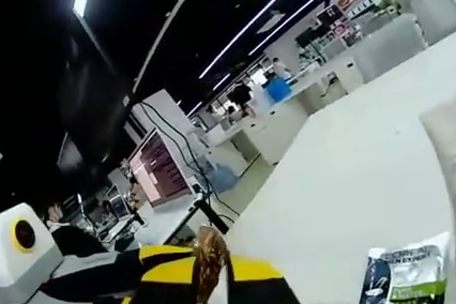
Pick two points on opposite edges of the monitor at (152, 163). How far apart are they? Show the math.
Real size ≈ 21.8 cm
Edge pixels: (141, 144), (173, 200)
Size in the image = √((173 - 141)² + (200 - 144)²) = 64 px
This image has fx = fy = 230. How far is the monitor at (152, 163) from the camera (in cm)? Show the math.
Distance from the camera = focal length · real size / size in the image = 230 · 21.8 / 64 = 78.3 cm
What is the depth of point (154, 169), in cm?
74.1
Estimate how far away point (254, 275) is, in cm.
8.1
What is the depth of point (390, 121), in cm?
44.7
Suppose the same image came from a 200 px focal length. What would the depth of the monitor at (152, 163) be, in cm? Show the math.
Distance from the camera = focal length · real size / size in the image = 200 · 21.8 / 64 = 68.1 cm
